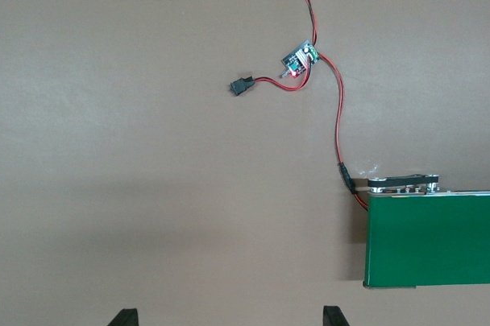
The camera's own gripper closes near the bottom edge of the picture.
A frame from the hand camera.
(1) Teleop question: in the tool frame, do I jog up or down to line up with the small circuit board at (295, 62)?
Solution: Up.
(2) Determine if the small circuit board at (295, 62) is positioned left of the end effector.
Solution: No.
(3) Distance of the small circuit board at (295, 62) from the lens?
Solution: 19.3 inches.
